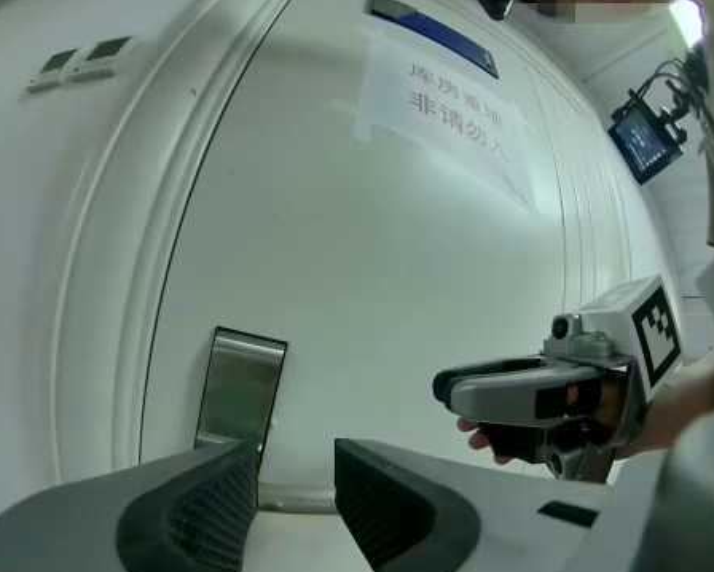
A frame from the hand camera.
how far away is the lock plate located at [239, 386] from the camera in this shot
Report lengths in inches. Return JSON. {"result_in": 7.3}
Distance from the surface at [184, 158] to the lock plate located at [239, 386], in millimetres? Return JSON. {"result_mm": 236}
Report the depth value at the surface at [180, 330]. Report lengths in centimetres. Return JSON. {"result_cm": 17.9}
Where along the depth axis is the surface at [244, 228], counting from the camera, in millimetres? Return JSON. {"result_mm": 214}
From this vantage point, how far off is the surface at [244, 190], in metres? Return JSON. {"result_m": 0.219}
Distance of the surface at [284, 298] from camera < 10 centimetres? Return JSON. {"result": false}
